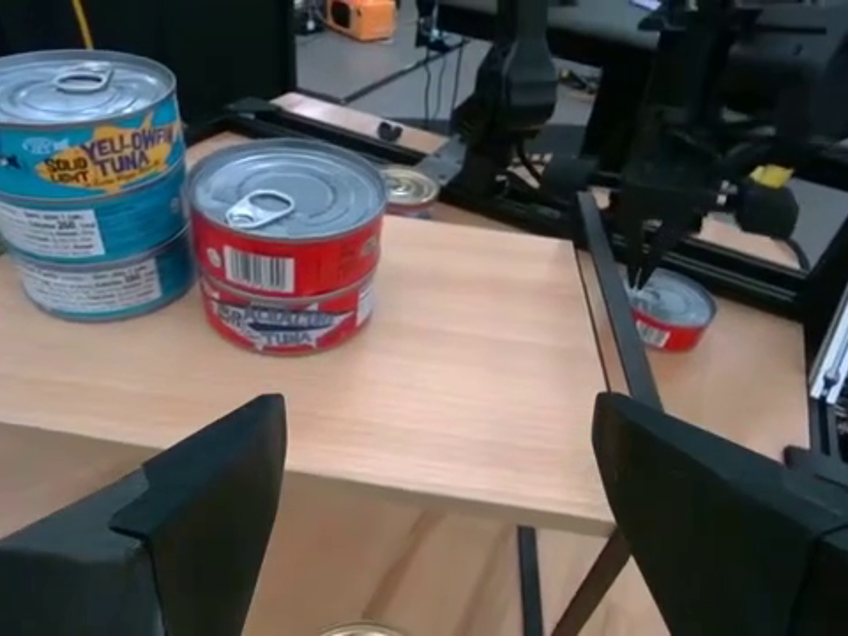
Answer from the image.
Compared with the right side of the image, does the left side show less or more of the silver-topped pull-tab tin at (265,205)?
more
If this photo were flipped left-to-right, on which side would the red-labelled tin at (278,325) appear, left or right?
right
If the image were cropped to keep only x >= width / 2, would the red-labelled tin at (278,325) be cut out?
yes
